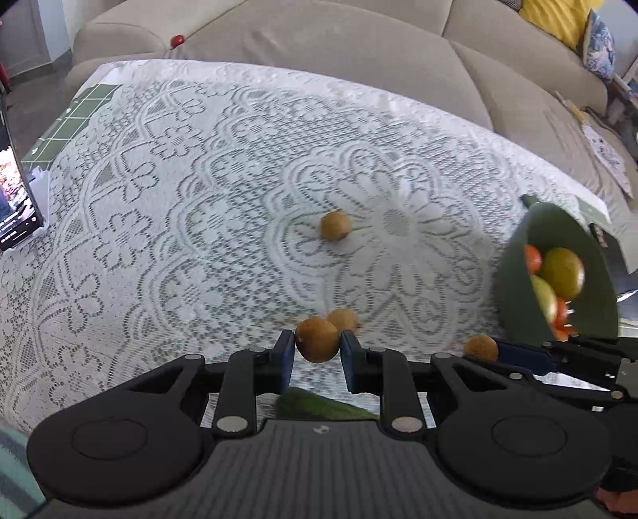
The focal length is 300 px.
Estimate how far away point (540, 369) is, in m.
0.146
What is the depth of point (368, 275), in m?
0.269
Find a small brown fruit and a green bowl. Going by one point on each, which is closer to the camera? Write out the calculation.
Small brown fruit: pixel (315, 335), depth: about 15.1 cm
Green bowl: pixel (546, 228), depth: about 28.1 cm
Comparison: 15.1 < 28.1
Closer: small brown fruit
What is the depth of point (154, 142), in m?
0.299
